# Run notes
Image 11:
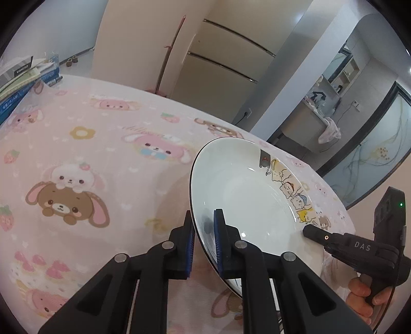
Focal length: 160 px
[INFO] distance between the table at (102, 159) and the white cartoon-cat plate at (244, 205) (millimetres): 167
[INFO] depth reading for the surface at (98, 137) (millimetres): 156
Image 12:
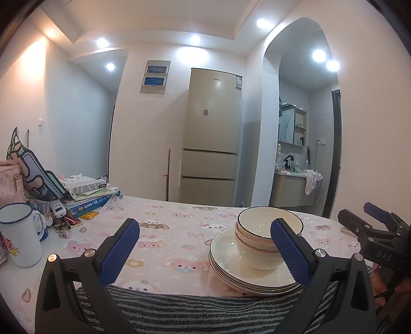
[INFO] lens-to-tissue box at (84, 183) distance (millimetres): 462
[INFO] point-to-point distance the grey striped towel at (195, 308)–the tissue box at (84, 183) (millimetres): 557
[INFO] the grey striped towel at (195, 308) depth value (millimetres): 139
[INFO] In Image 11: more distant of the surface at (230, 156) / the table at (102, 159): surface at (230, 156)
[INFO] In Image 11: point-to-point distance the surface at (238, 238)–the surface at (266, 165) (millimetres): 153
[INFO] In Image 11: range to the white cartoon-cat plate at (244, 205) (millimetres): 176
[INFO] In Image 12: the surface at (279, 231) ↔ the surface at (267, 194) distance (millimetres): 1738
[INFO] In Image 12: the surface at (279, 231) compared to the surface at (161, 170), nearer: surface at (279, 231)
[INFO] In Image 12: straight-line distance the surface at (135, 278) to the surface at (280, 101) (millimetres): 2155
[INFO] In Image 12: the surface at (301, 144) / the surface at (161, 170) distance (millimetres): 2115
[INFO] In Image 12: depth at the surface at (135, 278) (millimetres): 210
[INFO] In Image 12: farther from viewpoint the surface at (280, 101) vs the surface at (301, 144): surface at (301, 144)
